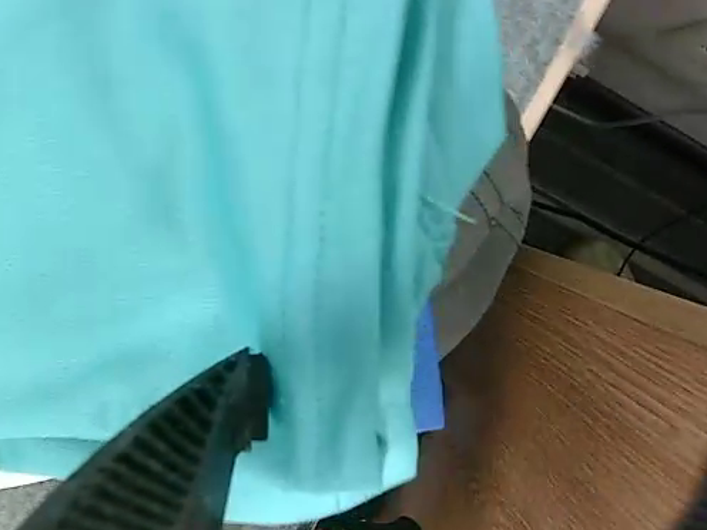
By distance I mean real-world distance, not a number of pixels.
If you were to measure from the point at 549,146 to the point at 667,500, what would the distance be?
3.265 feet

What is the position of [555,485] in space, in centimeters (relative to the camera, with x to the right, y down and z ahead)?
(9.9, 10.9, 32.5)

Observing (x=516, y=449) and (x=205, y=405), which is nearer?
(x=205, y=405)

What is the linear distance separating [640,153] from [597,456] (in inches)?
40.08

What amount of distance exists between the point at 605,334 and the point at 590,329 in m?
0.013

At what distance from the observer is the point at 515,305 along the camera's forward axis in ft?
1.460

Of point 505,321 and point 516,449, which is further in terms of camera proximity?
point 505,321

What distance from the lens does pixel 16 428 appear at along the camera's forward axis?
7.14 inches

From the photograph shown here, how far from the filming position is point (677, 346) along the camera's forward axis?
1.001 ft

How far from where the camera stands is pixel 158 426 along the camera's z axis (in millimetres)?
100

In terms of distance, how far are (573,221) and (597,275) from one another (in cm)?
87.1

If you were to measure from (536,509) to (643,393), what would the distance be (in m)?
0.078

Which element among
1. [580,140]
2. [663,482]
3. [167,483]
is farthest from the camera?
[580,140]

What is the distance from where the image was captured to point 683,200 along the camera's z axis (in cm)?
122.7

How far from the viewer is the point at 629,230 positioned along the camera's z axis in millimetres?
1228

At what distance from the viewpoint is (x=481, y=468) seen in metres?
0.382

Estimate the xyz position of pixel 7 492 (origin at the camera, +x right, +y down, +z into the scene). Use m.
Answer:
(-0.132, 0.087, 0.238)

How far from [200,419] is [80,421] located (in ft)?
0.326

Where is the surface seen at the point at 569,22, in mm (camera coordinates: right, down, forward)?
(76, -86, 239)

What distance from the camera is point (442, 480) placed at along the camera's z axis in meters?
0.411

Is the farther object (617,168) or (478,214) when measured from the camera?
(617,168)

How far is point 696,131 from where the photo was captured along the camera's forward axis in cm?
109.1

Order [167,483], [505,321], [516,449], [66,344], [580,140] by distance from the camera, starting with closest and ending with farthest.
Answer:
[167,483]
[66,344]
[516,449]
[505,321]
[580,140]
